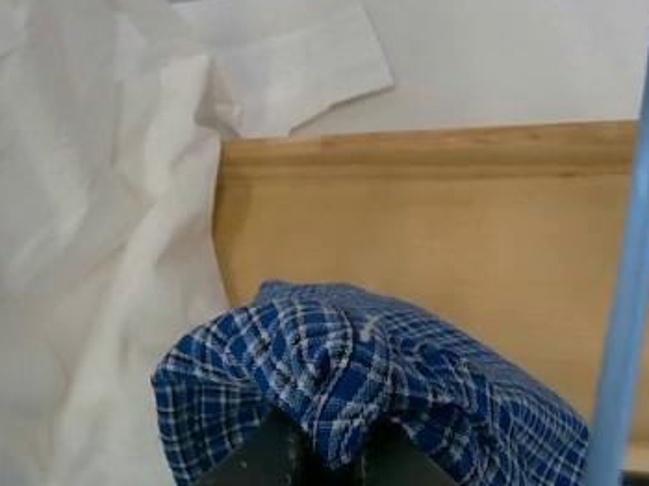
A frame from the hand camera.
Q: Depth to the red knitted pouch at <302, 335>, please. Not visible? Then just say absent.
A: absent
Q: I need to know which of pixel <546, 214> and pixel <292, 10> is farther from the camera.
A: Pixel <292, 10>.
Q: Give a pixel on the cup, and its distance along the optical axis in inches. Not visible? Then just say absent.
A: absent
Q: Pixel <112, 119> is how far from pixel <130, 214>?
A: 3 inches.
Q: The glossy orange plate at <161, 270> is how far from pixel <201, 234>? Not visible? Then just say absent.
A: absent
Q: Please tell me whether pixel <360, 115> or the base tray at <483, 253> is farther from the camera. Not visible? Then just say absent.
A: Pixel <360, 115>.
